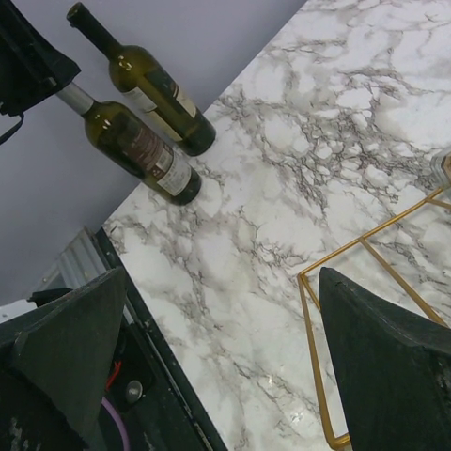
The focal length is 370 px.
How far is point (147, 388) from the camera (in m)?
0.513
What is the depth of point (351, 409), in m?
0.107
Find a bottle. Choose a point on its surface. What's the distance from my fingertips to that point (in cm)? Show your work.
Where the fingertips would meet: pixel (220, 276), depth: about 14.9 cm
Bottle: pixel (139, 77), depth: about 53.9 cm
Ahead = object depth - fingertip depth = 53.9 - 14.9 = 39.0 cm
Right of the fingertips: about -13.5 cm
Down from the fingertips: about -24.1 cm
Distance = sqrt(ahead^2 + right^2 + down^2) = sqrt(39.0^2 + (-13.5)^2 + (-24.1)^2) = 47.8 cm
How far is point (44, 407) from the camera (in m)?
0.085
